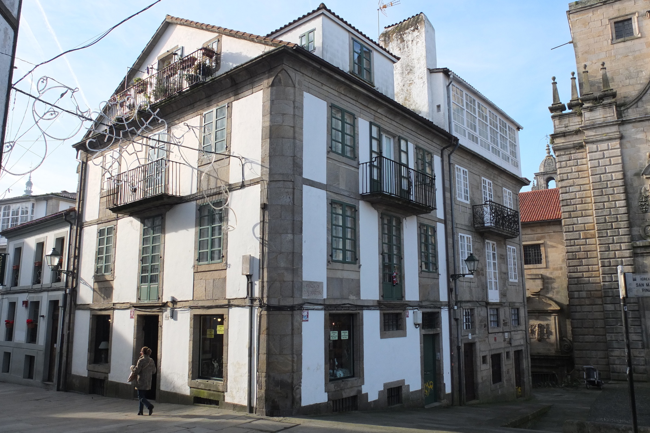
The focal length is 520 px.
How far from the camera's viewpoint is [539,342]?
31.4 m

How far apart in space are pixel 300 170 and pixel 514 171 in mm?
15308

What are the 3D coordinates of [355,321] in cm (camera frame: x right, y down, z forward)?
(80, 277, 1359)

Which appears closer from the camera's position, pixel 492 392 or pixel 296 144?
pixel 296 144

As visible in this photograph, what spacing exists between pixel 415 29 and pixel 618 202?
12.1 meters

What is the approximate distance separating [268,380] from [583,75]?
72.5ft

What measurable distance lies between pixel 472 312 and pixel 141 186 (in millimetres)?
12410

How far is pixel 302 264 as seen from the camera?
1212 cm

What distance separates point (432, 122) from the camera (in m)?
17.6

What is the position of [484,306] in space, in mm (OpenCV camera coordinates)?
(6159, 3485, 19953)

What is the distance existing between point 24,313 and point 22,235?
3531 millimetres

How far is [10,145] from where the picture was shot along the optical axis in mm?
7613

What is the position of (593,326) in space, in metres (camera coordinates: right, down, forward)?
(12.16, 4.98, 23.34)

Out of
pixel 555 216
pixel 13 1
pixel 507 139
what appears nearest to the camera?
pixel 13 1

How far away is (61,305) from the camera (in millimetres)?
18484

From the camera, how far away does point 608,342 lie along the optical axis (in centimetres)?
2269

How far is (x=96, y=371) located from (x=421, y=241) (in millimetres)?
11236

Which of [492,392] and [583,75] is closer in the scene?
[492,392]

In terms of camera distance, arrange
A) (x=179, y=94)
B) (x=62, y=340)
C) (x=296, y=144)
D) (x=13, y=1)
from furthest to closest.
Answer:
(x=62, y=340), (x=179, y=94), (x=296, y=144), (x=13, y=1)

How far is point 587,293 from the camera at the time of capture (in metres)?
23.7

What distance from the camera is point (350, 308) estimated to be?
13.3 meters

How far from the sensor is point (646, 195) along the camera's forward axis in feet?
73.9

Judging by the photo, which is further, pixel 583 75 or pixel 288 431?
pixel 583 75
